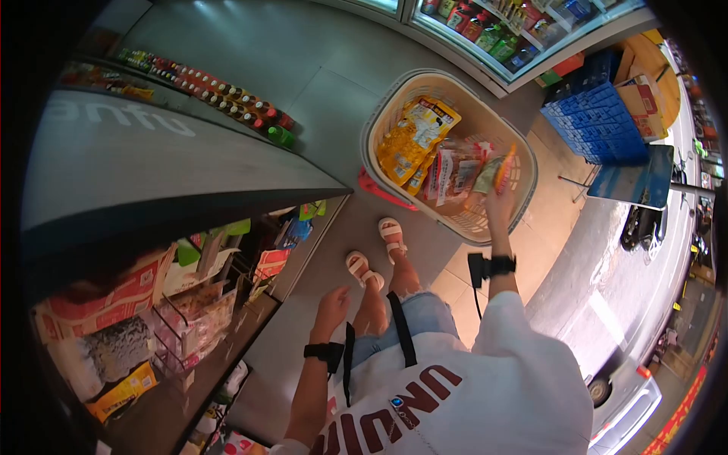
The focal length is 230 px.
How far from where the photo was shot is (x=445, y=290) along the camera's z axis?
4.409 ft

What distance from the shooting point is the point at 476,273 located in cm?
41.5

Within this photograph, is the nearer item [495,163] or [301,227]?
[495,163]

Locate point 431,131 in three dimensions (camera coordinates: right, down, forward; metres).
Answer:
(0.126, -0.246, 0.487)

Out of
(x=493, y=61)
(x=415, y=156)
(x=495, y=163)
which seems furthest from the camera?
(x=493, y=61)

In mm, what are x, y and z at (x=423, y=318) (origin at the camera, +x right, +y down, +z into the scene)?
(106, 183, 502)

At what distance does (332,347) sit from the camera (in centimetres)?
42.4

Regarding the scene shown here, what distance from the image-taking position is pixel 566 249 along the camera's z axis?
1.540 m

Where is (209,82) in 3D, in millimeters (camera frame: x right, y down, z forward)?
(-964, -897, 847)

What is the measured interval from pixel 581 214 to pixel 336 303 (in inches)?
85.22

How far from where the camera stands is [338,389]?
17.43 inches

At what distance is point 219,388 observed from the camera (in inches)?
20.04

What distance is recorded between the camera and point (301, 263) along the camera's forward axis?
3.515ft

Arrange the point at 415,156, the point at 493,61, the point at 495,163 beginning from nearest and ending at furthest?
the point at 495,163
the point at 415,156
the point at 493,61

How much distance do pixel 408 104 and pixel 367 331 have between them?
640 millimetres

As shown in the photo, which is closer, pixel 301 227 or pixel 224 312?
pixel 224 312

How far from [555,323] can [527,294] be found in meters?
0.742

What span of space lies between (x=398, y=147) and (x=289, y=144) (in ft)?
2.334

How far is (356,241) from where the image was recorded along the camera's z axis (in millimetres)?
1186

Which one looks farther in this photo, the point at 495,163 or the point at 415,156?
the point at 415,156

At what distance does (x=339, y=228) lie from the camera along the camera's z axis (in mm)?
1205

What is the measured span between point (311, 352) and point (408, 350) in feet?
0.620

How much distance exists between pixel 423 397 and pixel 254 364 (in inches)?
65.80
